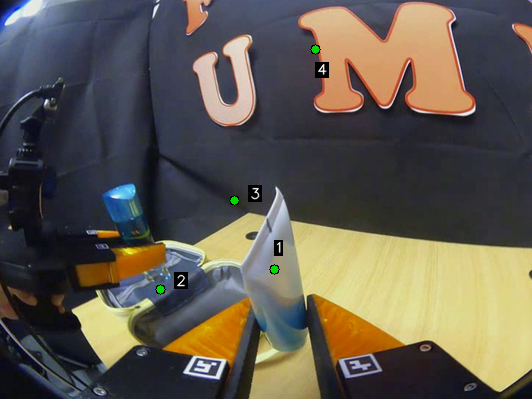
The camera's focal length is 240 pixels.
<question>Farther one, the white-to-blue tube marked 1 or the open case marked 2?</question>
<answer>The open case</answer>
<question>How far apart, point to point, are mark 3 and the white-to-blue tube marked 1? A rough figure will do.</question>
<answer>0.78 m</answer>
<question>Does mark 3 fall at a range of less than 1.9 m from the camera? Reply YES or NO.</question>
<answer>YES</answer>
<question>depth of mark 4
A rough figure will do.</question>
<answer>0.43 m</answer>
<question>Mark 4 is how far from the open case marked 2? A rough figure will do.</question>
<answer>0.68 m</answer>
